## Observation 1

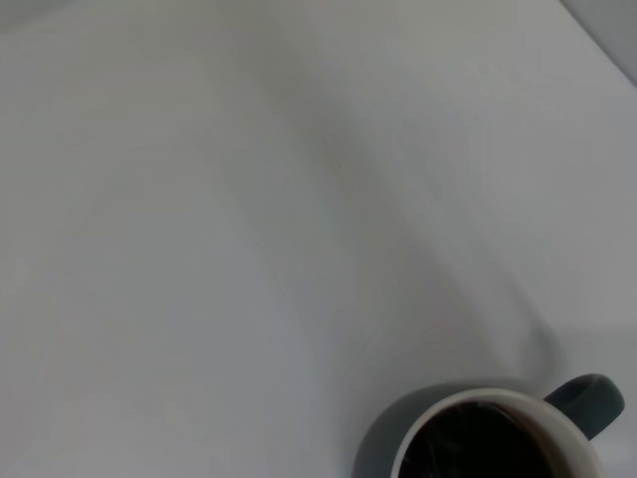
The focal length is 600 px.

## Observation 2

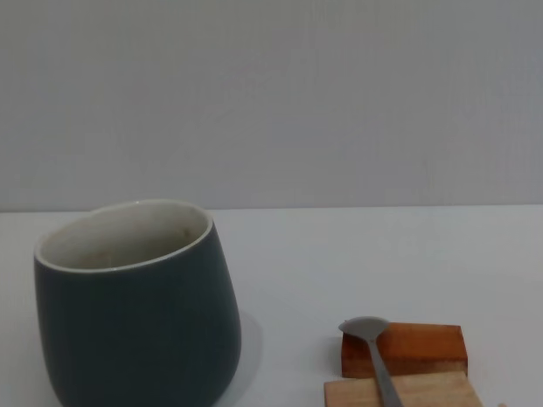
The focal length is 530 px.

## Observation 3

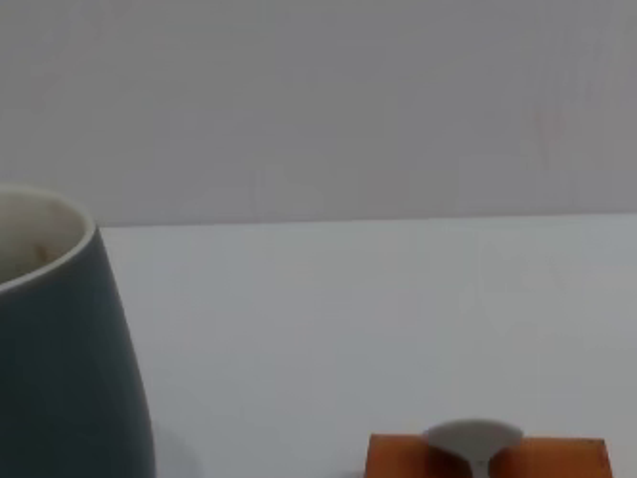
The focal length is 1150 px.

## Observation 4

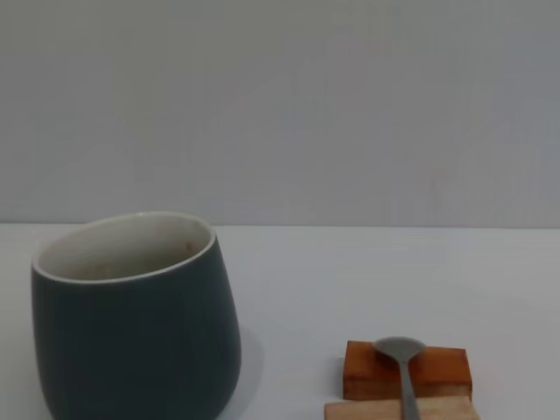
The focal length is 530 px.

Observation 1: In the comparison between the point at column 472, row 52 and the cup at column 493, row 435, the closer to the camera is the cup at column 493, row 435.
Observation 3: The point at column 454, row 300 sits 42.7 cm from the camera.
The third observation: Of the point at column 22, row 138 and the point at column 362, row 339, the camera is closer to the point at column 362, row 339.
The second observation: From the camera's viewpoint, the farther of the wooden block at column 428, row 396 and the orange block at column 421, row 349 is the orange block.
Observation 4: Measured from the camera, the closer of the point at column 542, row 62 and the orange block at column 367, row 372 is the orange block at column 367, row 372.
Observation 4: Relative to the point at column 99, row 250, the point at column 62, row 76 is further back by 18.3 cm.
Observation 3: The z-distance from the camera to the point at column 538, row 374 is 37.3 cm.
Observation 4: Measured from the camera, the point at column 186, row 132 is 46.3 cm away.
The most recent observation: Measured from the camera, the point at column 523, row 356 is 29.5 cm away.
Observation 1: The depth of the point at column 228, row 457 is 28.5 cm.
